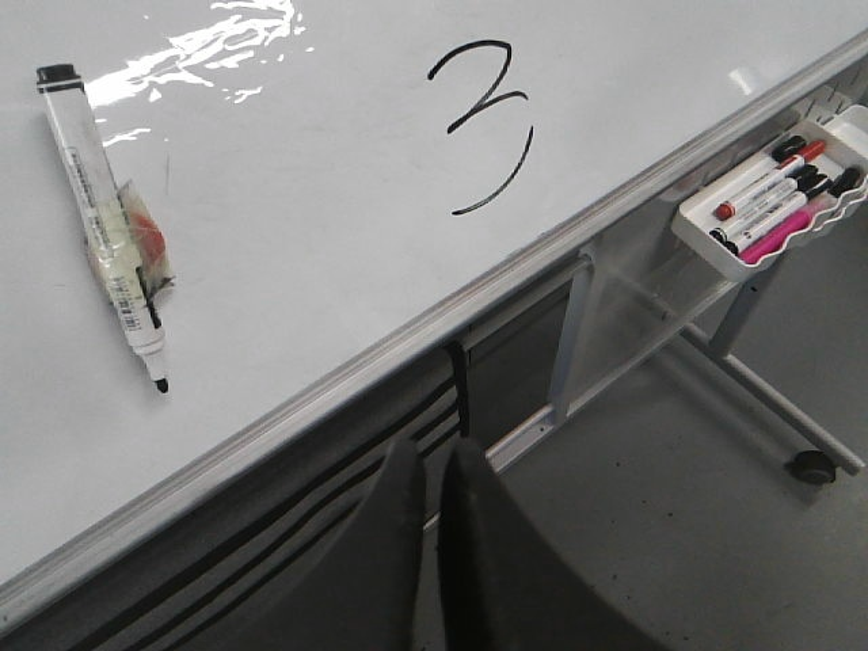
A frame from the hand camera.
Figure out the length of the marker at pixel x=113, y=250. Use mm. approx. 136 millimetres
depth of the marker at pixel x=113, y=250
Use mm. approx. 265 millimetres
